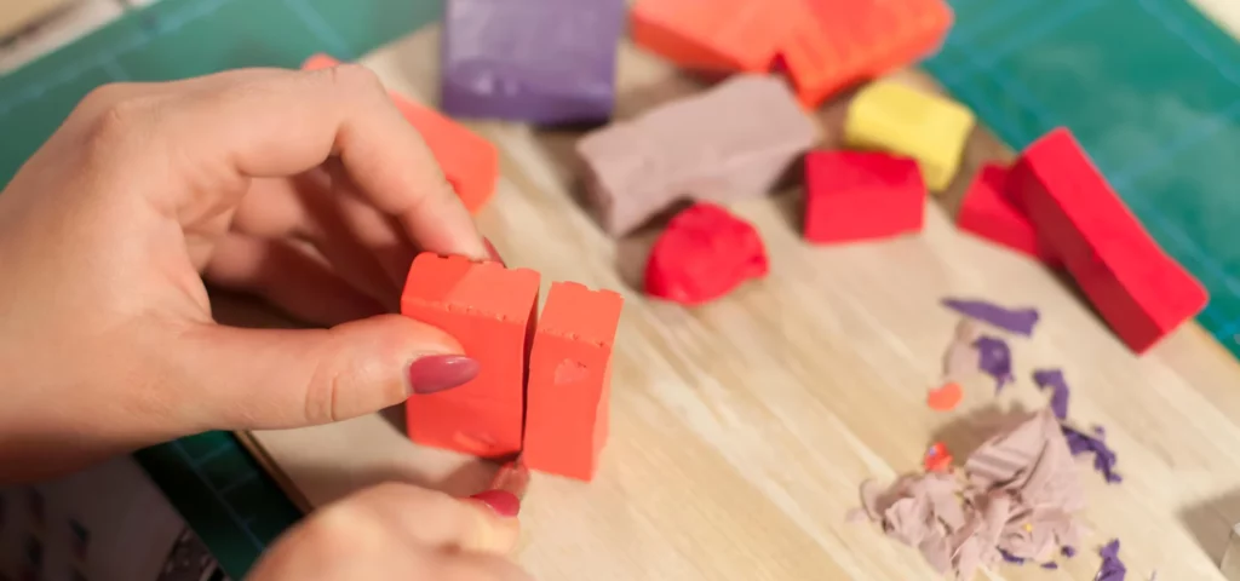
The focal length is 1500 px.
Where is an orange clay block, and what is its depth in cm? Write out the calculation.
Position in the image: (484, 339)
Endpoints: (465, 258), (475, 454)
Apparent size = sqrt((475 - 465)**2 + (454 - 258)**2) = 196 px
Real size ~ 3.6 cm
Depth = focal length * real size / apparent size = 1500 * 3.6 / 196 = 27.6 cm
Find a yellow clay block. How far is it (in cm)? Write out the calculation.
Position in the image: (911, 127)
Endpoints: (853, 103), (964, 150)
Apparent size = sqrt((964 - 853)**2 + (150 - 103)**2) = 121 px
Real size ~ 2.8 cm
Depth = focal length * real size / apparent size = 1500 * 2.8 / 121 = 34.7 cm
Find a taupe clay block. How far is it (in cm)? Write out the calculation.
Position in the image: (695, 151)
Endpoints: (586, 187), (808, 114)
Apparent size = sqrt((808 - 586)**2 + (187 - 114)**2) = 234 px
Real size ~ 5.2 cm
Depth = focal length * real size / apparent size = 1500 * 5.2 / 234 = 33.3 cm
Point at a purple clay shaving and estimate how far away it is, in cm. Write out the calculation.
Position in the image: (995, 315)
Endpoints: (942, 301), (1035, 323)
Apparent size = sqrt((1035 - 942)**2 + (323 - 301)**2) = 96 px
Real size ~ 2.1 cm
Depth = focal length * real size / apparent size = 1500 * 2.1 / 96 = 32.8 cm
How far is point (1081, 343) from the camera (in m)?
0.33
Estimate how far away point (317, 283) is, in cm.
31.3
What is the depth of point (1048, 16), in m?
0.41
